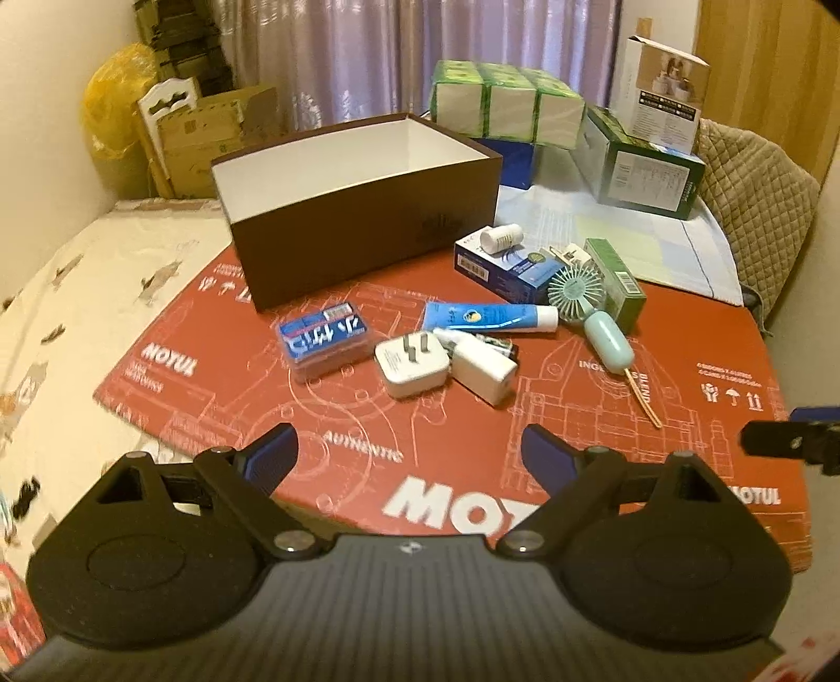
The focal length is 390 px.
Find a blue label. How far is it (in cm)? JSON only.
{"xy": [316, 332], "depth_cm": 35.9}
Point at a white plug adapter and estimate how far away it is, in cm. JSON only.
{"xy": [412, 361], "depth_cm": 34.2}
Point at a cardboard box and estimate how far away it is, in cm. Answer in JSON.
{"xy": [331, 204], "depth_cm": 38.5}
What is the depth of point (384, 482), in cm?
29.1
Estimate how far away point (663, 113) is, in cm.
49.0
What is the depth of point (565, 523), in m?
0.065
